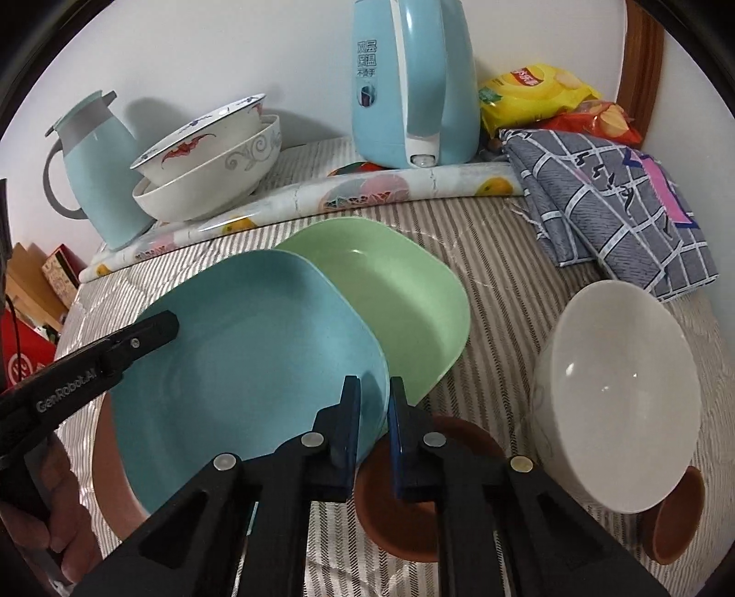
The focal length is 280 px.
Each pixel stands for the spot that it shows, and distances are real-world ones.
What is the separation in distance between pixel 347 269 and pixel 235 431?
130mm

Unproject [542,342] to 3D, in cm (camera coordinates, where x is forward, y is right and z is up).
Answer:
(16.5, 11.4, -2.0)

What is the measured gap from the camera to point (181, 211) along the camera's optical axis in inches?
8.80

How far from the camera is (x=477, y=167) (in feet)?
0.740

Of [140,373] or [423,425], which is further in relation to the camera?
[140,373]

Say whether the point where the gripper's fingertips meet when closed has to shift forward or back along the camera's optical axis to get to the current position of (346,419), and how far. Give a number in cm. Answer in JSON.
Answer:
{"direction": "back", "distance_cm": 3.9}

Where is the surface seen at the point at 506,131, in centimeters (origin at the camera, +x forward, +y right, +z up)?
(20.1, 12.3, 16.9)

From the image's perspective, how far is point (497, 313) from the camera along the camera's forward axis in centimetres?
18.1

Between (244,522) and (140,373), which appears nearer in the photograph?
(244,522)

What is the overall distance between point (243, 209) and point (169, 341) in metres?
0.152

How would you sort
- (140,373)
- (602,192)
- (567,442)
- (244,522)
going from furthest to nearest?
(602,192) → (140,373) → (567,442) → (244,522)

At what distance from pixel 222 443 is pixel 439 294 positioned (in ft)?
0.511

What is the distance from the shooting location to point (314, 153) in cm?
32.7

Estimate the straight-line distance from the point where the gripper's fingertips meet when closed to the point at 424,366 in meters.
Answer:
0.042

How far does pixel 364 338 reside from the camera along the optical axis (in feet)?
0.416

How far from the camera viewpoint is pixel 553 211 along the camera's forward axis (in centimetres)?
18.5

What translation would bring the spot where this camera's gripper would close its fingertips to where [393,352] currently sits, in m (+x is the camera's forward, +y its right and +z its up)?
(0.038, 0.011, 0.013)

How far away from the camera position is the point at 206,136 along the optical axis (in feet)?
0.621

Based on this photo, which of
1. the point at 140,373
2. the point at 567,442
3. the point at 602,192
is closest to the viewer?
the point at 567,442

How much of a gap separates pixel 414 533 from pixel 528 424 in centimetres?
9.0

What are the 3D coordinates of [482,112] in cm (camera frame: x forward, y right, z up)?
(24.9, 12.6, 23.3)

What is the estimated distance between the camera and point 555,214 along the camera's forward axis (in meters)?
0.184

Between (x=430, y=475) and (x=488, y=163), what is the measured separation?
269 mm

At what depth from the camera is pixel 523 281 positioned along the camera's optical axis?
0.192 meters

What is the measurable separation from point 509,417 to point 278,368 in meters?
0.136

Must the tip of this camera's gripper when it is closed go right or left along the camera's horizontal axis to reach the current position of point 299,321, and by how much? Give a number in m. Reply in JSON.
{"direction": "left", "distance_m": 0.043}

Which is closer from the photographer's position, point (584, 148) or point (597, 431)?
point (597, 431)
